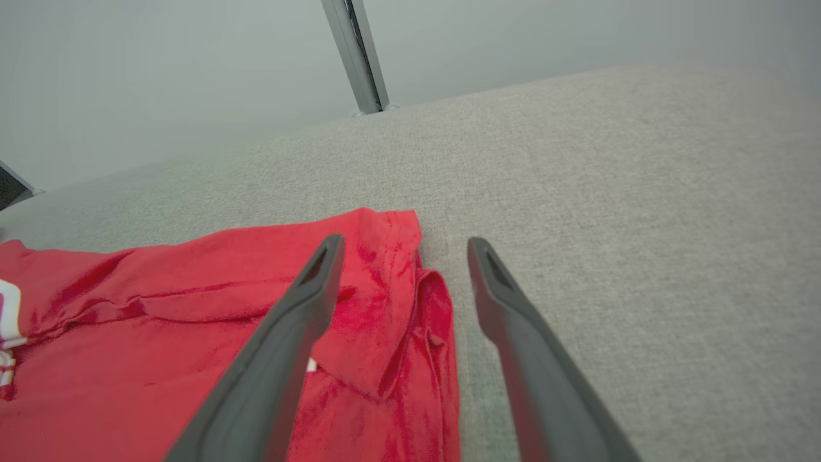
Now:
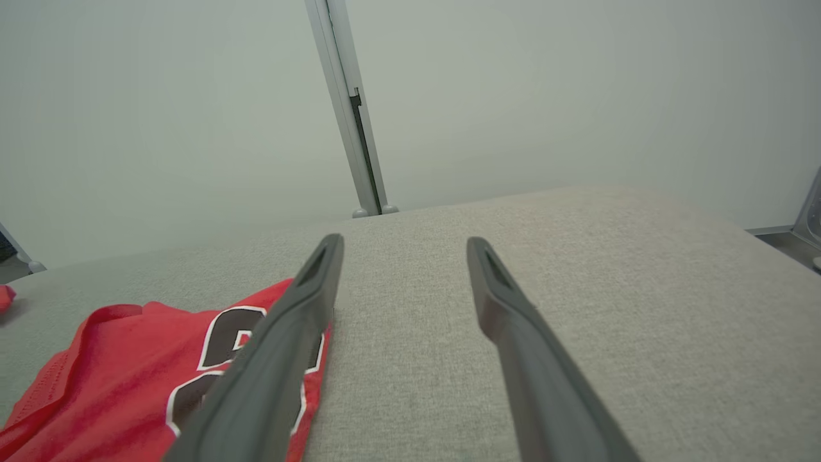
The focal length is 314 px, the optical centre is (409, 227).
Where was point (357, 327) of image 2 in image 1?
hidden
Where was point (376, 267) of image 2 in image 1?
[360, 174]
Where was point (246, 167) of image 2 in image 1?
[222, 67]
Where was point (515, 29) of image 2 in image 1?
out of view
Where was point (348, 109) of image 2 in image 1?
out of view
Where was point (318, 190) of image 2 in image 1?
[308, 91]
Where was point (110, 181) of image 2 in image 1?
[82, 96]
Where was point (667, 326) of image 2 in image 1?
[754, 246]
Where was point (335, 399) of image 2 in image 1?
hidden
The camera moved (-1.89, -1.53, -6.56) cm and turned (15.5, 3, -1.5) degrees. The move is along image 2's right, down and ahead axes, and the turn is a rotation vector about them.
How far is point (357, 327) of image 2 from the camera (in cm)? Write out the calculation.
Same point in image 1: hidden, so can't triangulate
Estimated depth ~ 24.7 cm
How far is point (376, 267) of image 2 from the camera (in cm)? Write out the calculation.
Same point in image 1: (360, 174)
Lens distortion: small
With the camera's turn undone = (360, 174) rotated by (-15.5, -3, 1.5) degrees = (344, 258)
Parallax in x = 344 - 376 = -32 px
Pixels from centre = 344 - 409 = -65 px
Depth = (focal length * move right - pixels from centre * move ahead) / parallax = (314 * (-1.89) - (-65) * (-6.56)) / (-32) = (-593.46 - 426.4) / (-32) = -1019.86 / (-32) = 31.9 cm
